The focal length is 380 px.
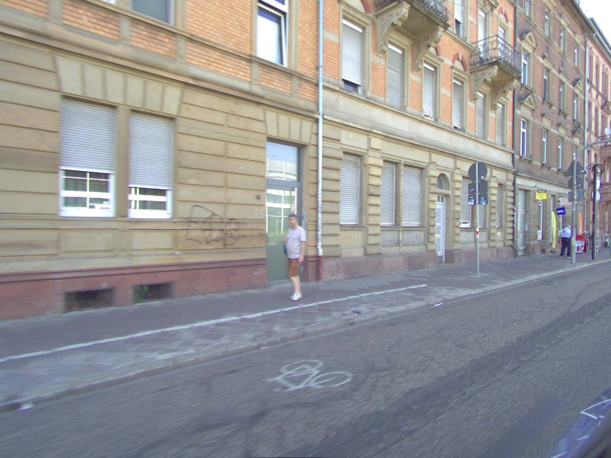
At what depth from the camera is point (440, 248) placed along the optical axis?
14527mm

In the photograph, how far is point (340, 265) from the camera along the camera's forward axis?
10157 mm

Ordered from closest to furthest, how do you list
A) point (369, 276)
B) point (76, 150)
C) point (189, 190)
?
point (76, 150), point (189, 190), point (369, 276)

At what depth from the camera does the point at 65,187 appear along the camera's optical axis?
253 inches

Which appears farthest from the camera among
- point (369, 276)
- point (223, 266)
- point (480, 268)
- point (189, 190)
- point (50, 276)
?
point (480, 268)

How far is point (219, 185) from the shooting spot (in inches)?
306

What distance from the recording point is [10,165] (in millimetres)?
5389

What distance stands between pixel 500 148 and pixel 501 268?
20.8 ft

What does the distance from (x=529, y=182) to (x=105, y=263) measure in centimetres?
2002

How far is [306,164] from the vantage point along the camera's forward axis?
9.53m

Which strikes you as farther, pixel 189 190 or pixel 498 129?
pixel 498 129

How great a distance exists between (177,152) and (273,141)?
8.61ft

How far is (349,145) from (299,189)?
6.80ft

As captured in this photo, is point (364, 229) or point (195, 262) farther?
point (364, 229)

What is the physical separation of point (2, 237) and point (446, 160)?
13258mm

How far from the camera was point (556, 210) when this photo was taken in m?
23.2

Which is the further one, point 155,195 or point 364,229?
point 364,229

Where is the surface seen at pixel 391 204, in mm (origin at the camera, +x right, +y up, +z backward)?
(2748, 771, -12306)

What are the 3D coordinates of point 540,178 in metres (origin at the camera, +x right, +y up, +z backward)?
(12.48, 2.62, -20.74)

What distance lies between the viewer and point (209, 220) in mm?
7556

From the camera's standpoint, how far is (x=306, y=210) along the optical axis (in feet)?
31.3

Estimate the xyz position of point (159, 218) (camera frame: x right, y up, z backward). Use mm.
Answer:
(-2708, 184, -6896)

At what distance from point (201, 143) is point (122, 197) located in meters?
1.84
